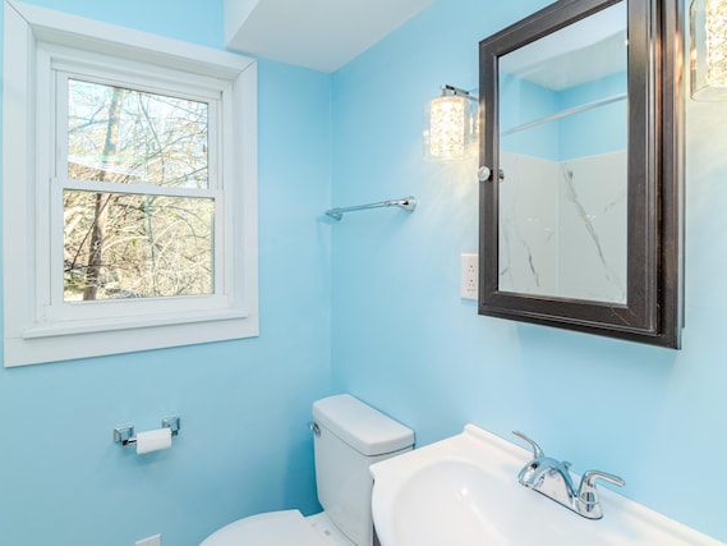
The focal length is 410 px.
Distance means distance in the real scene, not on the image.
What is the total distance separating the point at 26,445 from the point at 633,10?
193 centimetres

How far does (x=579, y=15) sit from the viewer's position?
86cm

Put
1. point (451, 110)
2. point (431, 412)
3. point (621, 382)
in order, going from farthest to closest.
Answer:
1. point (431, 412)
2. point (451, 110)
3. point (621, 382)

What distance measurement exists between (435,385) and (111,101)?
1.54m

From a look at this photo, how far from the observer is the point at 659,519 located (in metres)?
0.79

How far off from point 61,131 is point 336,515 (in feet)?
5.49

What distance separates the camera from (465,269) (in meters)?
1.19

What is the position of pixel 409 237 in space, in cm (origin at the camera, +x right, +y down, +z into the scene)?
(16, -12, 141)

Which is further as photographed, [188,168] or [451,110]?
[188,168]

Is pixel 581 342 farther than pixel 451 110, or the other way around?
pixel 451 110

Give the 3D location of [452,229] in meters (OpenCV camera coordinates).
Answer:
(0.27, -0.13, 1.24)

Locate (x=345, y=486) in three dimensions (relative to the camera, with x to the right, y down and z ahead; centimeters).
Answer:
(-6, 73, 141)

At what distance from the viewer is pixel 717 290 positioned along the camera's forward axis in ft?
2.42

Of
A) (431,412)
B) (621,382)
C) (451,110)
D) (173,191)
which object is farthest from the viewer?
(173,191)

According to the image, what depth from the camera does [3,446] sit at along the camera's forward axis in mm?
1231

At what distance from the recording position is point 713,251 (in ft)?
2.43

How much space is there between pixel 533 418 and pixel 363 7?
1319 mm

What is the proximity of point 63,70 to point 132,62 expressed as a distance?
0.74 feet

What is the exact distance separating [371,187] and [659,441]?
116 centimetres

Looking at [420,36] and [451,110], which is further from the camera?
[420,36]

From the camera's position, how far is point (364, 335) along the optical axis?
1657mm

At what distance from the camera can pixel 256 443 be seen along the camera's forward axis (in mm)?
1685

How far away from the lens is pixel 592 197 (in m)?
0.87
